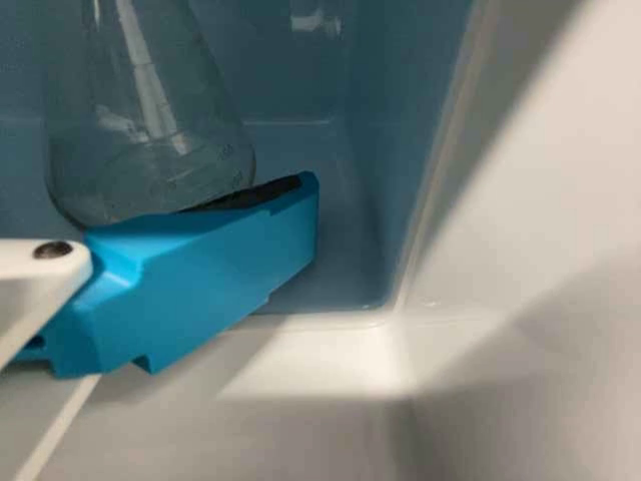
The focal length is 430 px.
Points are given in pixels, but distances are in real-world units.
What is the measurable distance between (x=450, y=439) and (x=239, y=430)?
61 millimetres

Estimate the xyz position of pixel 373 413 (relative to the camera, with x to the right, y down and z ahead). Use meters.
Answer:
(0.017, 0.052, 0.133)

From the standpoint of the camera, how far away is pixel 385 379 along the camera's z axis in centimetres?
14.0

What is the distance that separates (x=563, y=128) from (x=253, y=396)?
0.109 metres

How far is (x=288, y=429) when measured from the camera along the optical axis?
5.08 inches

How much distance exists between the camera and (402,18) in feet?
0.462

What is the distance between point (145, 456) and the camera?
123 millimetres

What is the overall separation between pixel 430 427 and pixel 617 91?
10.1 cm

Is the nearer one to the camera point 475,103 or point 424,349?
point 475,103

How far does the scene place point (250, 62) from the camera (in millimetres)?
212

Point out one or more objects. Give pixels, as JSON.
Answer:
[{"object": "clear glass conical flask", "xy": [150, 120]}]

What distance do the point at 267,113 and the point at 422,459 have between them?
0.173m

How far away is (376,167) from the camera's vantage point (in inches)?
6.92

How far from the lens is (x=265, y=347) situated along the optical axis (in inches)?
5.75

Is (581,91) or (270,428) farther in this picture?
(270,428)

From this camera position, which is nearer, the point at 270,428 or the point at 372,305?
the point at 270,428

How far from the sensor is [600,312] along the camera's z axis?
7.6 cm

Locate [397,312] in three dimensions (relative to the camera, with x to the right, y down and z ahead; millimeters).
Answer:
(29, 25, 155)
